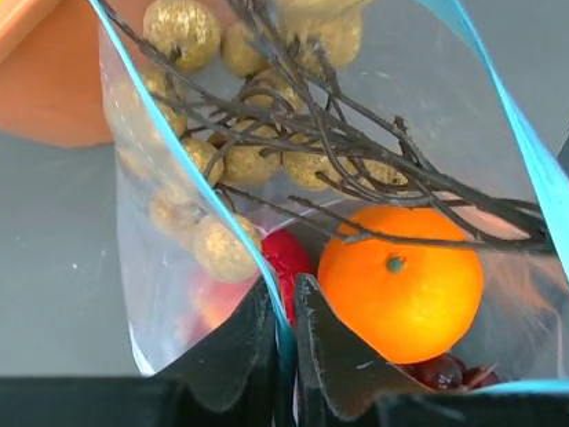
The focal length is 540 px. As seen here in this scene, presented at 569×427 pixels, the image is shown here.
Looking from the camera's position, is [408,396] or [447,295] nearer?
[408,396]

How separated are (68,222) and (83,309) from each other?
0.187 feet

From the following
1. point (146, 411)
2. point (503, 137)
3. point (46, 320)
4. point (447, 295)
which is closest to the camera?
point (146, 411)

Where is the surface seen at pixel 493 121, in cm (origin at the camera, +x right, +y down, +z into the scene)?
(12.2, -5.3, 31.4)

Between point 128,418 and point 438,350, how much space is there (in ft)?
0.757

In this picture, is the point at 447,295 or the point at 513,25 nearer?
the point at 447,295

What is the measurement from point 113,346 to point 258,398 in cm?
28.2

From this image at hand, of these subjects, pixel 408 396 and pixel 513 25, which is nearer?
pixel 408 396

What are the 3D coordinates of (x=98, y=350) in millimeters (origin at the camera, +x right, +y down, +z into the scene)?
(-117, 86, 336)

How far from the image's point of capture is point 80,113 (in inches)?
10.68

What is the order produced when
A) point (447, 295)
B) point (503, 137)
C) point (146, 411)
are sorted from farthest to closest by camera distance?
point (503, 137), point (447, 295), point (146, 411)

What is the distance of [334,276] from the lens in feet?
0.809

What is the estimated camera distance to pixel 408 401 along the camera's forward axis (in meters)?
0.034

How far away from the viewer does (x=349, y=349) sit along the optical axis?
0.314 ft

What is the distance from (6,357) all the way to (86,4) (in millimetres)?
247

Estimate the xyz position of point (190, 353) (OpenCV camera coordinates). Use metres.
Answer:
(-0.016, 0.024, 0.092)

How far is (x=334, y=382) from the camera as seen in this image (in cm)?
8.0

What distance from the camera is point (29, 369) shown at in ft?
1.121

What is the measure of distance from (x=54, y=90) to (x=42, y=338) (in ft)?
0.587

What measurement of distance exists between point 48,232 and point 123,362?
9.8cm

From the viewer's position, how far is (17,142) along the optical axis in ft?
1.179

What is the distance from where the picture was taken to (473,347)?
0.304 m

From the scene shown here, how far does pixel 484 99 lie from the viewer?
31.6 cm
